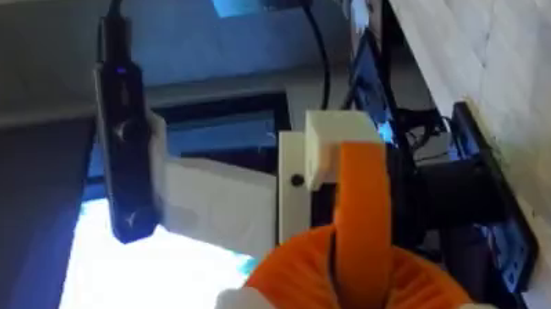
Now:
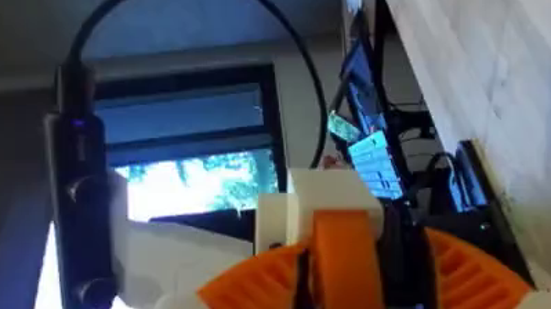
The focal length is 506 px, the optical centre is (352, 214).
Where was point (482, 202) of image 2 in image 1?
[475, 151]
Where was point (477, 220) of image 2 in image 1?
[470, 165]
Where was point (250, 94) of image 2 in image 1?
[264, 121]
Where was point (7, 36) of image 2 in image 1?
[35, 69]
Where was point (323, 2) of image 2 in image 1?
[333, 31]
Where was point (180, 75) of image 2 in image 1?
[198, 103]
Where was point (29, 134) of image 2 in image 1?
[54, 162]
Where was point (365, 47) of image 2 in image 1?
[372, 50]
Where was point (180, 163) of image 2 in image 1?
hidden
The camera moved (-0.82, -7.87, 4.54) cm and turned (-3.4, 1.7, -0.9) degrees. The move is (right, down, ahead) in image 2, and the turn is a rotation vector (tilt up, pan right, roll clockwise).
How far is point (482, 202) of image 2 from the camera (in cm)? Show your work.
In image 1: (475, 151)
Lens distortion: small
With the camera's turn undone = (475, 151) rotated by (3.4, -1.7, 0.9) degrees = (461, 123)
Disparity in y = 123 − 202 = -79 px
Pixels from centre = 123 − 214 = -91 px
Depth = (focal length × move down − pixels from centre × move ahead) ÷ disparity = (506 × (-7.87) − (-91) × 4.54) ÷ (-79) = (-3982.22 − (-413.14)) ÷ (-79) = -3569.08 ÷ (-79) = 45.2 cm
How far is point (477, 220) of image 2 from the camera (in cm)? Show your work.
In image 1: (470, 165)
Lens distortion: small
With the camera's turn undone = (470, 165) rotated by (3.4, -1.7, 0.9) degrees = (456, 137)
Disparity in y = 137 − 220 = -83 px
Pixels from centre = 137 − 214 = -77 px
Depth = (focal length × move down − pixels from centre × move ahead) ÷ disparity = (506 × (-7.87) − (-77) × 4.54) ÷ (-83) = (-3982.22 − (-349.58)) ÷ (-83) = -3632.64 ÷ (-83) = 43.8 cm
